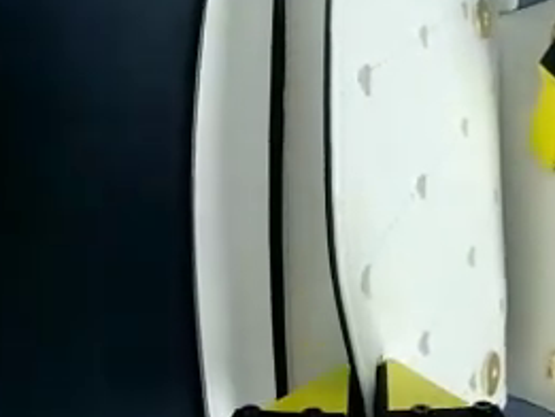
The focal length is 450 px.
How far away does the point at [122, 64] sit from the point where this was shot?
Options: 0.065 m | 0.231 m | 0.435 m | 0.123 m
0.123 m
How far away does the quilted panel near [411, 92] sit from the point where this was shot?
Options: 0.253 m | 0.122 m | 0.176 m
0.122 m
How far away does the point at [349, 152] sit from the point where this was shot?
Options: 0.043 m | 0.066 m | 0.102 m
0.102 m
